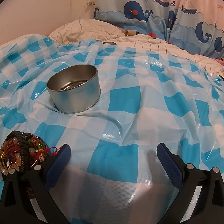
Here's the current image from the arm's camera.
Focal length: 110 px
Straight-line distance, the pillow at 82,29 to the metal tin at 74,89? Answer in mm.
They're about 857 mm apart.

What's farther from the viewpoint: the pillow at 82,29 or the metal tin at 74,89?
The pillow is further.

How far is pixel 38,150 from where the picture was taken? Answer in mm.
Around 90 mm.

